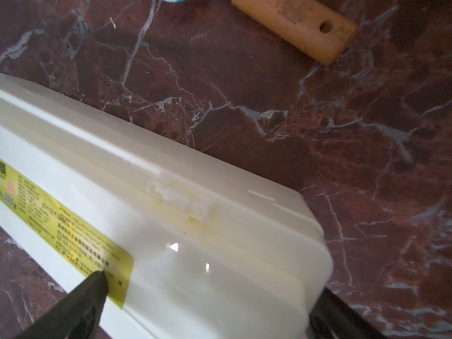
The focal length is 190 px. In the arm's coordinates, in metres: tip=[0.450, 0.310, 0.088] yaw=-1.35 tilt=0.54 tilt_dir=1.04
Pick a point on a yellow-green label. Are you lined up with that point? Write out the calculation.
Yellow-green label: at (87, 249)
Spot straight below the gripper: (236, 223)
Offset right in the picture ≈ -0.056 m
Offset up in the picture ≈ 0.012 m (measured parallel to the ground, though from here the point appears below the landing spot)
Picture right, in the arm's axes = (cos(yaw), sin(yaw)) = (cos(-1.35), sin(-1.35)) = (0.219, -0.976)
Picture up, in the arm's axes = (-sin(yaw), cos(yaw)) = (0.976, 0.219)
Move = offset right × picture right + offset up × picture up = -0.056 × (0.219, -0.976) + 0.012 × (0.976, 0.219) = (-0.001, 0.057) m
Target = tip + move = (0.450, 0.310) + (-0.001, 0.057) = (0.449, 0.367) m
Distance to move = √((-0.001)² + 0.057²) = 0.057 m
Lined up (within 0.02 m)? 0.057 ≥ 0.02, so no
